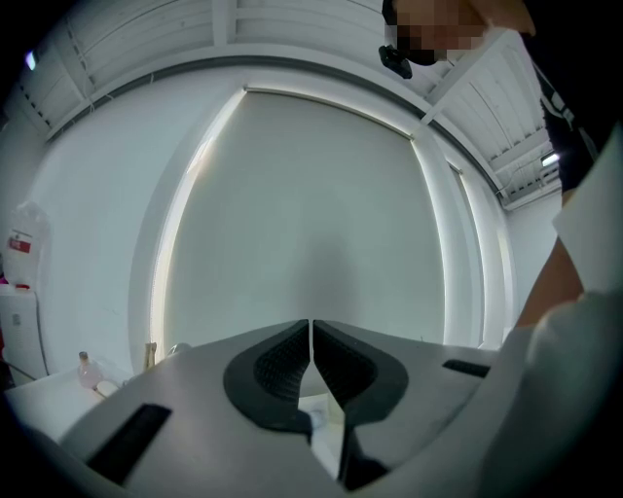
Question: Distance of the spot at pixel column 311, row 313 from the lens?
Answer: 551 mm

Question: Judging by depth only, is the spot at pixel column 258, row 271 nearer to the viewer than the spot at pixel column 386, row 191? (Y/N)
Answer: Y

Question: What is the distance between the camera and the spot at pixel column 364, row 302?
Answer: 625 mm

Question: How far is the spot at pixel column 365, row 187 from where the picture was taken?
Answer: 791 mm

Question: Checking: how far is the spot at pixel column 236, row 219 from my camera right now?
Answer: 558 mm

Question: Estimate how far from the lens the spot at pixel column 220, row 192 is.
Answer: 564 mm

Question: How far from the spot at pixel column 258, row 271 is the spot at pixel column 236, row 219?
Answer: 237 mm

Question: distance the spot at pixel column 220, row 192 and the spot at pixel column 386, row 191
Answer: 928 mm

